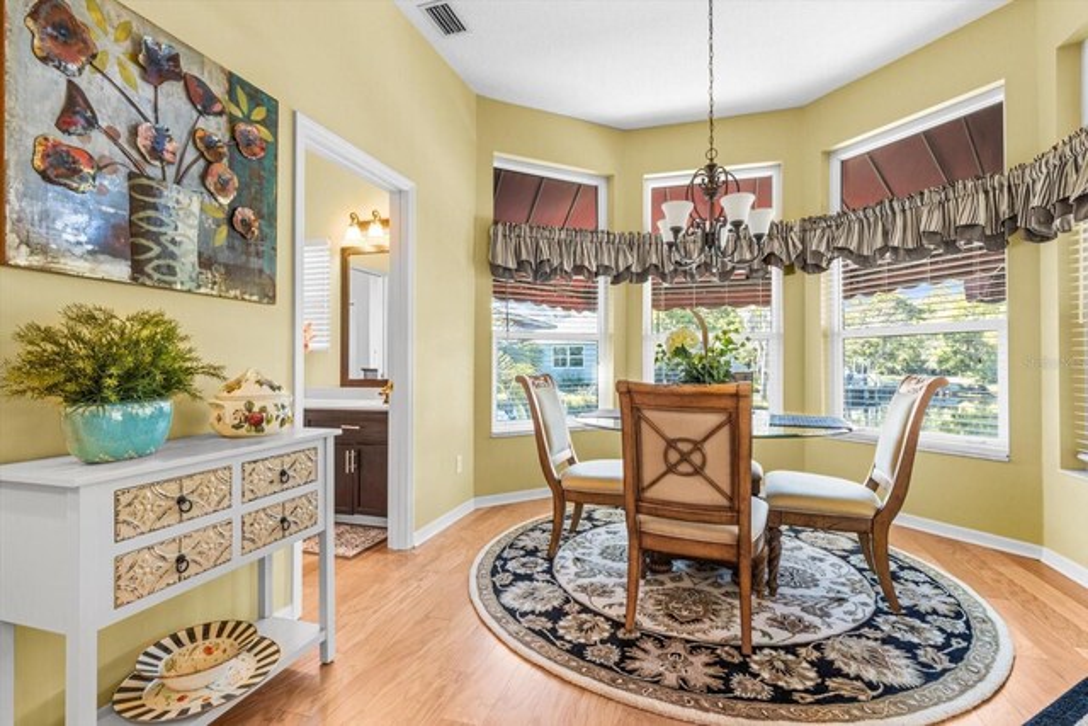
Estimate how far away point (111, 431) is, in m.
1.277
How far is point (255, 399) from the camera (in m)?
1.709
